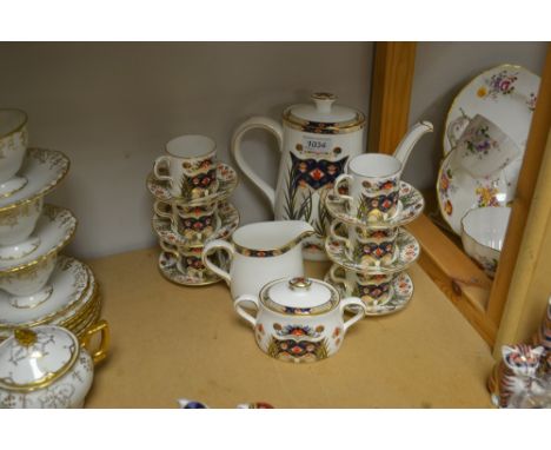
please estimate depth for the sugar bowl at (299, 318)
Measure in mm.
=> 988 millimetres
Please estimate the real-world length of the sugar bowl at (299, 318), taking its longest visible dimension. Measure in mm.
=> 132 millimetres
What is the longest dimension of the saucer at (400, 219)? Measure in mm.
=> 108 millimetres
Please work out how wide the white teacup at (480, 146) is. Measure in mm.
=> 93 millimetres
